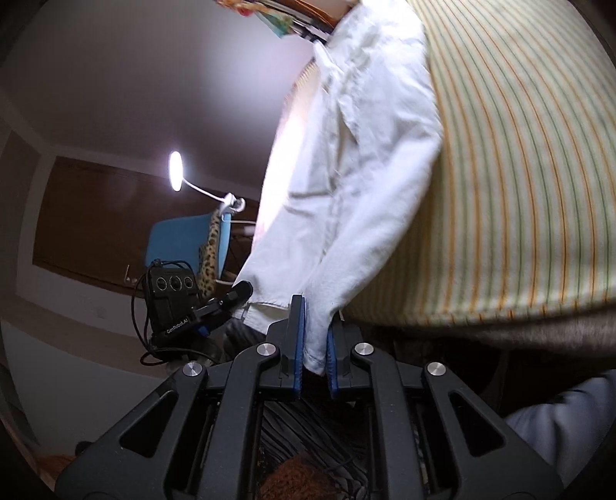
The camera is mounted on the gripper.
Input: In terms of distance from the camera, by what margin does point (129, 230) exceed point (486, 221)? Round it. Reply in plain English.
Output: Approximately 120 centimetres.
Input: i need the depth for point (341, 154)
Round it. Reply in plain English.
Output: Close to 25 centimetres.
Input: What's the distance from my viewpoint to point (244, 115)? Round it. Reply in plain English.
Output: Approximately 92 centimetres.
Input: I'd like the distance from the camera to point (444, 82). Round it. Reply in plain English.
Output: The depth is 13 centimetres.
